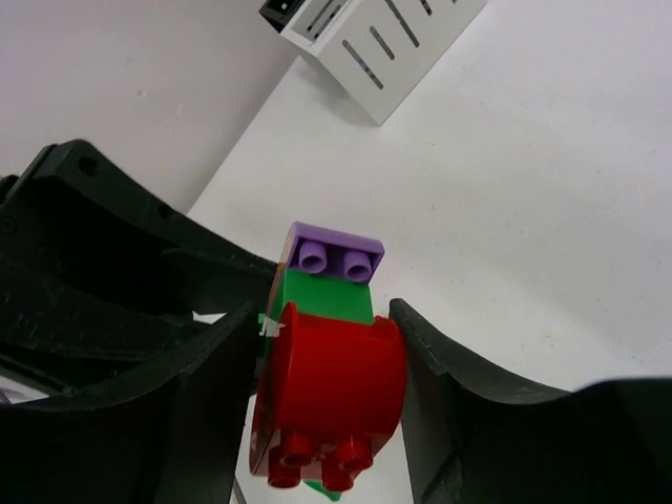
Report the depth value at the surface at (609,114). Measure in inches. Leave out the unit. 13.5
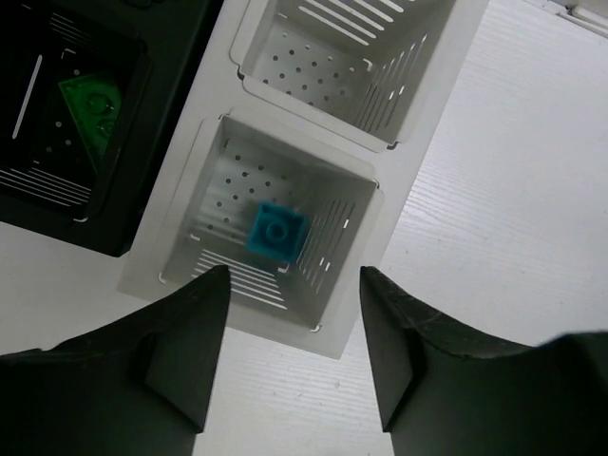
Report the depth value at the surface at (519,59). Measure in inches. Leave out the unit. 12.5
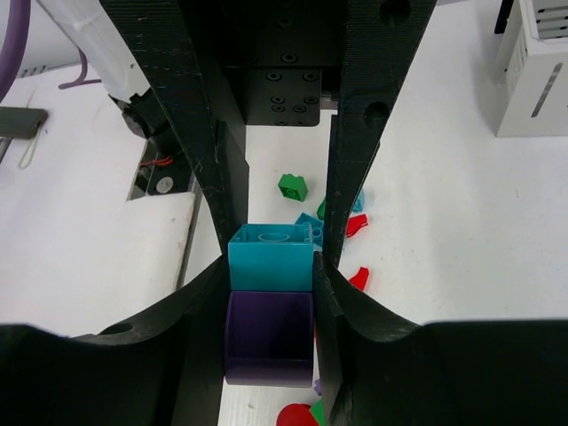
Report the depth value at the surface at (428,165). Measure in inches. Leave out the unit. 18.3
